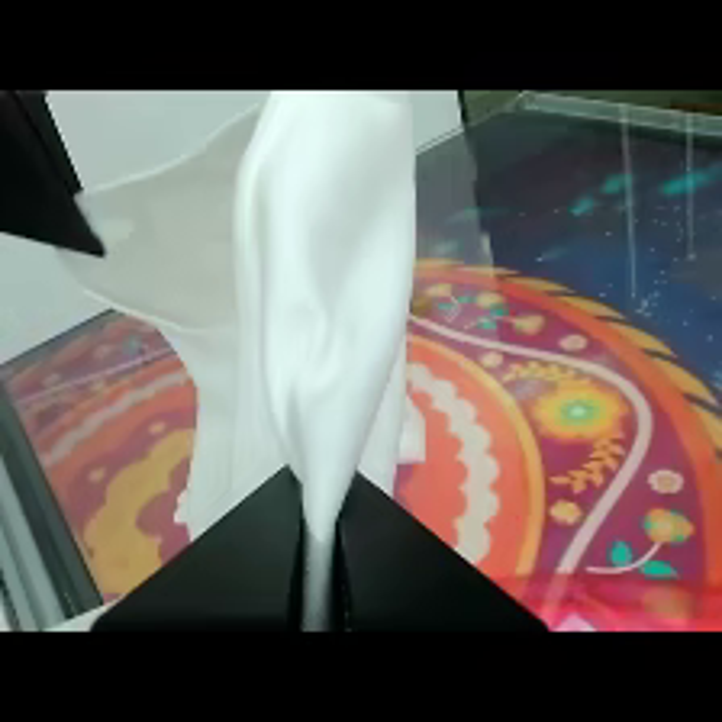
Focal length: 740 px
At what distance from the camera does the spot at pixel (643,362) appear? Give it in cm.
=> 66.7 cm or so.
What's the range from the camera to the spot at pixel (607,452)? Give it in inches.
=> Maybe 23.1 in.
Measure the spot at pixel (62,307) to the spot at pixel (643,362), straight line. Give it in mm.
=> Roughly 822 mm.
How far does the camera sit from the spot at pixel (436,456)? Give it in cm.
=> I'd estimate 63.8 cm.
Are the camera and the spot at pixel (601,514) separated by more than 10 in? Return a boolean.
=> true
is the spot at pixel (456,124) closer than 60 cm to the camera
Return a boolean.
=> false
